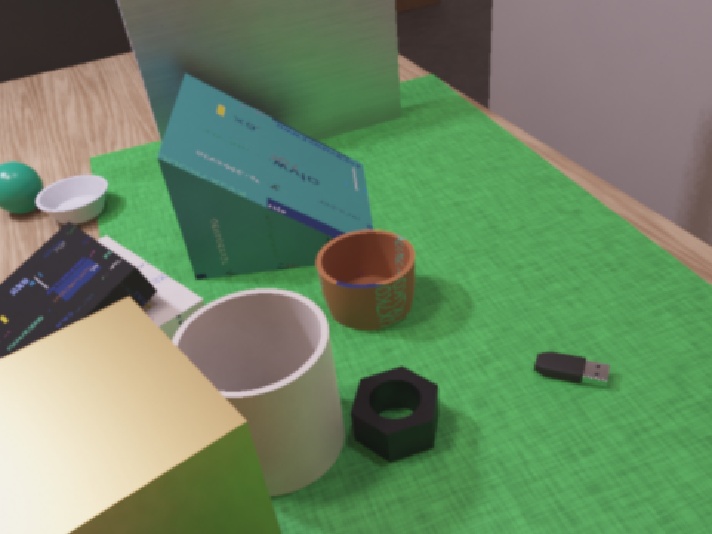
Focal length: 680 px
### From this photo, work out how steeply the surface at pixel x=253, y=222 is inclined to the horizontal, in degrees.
90

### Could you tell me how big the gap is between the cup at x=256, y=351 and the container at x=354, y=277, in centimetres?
4.9

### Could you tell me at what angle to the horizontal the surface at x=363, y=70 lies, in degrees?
90

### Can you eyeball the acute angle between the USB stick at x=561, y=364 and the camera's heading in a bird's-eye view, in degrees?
64

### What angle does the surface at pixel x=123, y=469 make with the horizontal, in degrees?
0

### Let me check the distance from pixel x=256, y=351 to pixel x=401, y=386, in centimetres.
7.4

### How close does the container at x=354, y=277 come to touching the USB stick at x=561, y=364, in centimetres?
7.9

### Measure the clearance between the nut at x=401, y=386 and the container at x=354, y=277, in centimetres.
5.0

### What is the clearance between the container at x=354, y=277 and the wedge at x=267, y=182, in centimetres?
1.8

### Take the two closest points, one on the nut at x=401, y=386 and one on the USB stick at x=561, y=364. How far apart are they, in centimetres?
5.6

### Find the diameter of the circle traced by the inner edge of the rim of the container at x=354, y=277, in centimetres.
5.1

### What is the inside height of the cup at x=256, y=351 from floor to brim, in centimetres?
6.3

